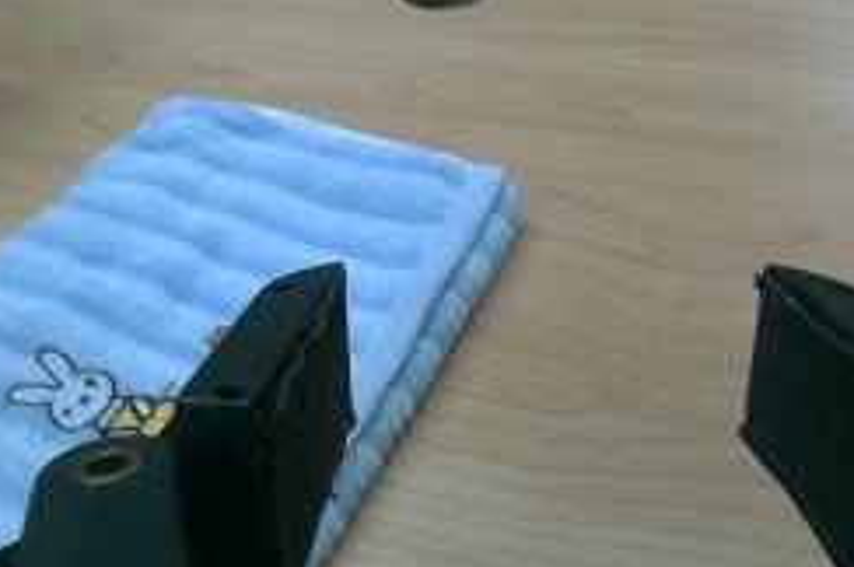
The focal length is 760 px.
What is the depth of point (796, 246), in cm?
26.0
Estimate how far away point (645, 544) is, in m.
0.188
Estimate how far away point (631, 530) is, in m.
0.191
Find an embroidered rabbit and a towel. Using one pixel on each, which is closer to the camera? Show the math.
Embroidered rabbit: pixel (82, 400), depth ≈ 21.0 cm
Towel: pixel (243, 194), depth ≈ 26.5 cm
Depths: 21.0 < 26.5
Closer to the camera: embroidered rabbit
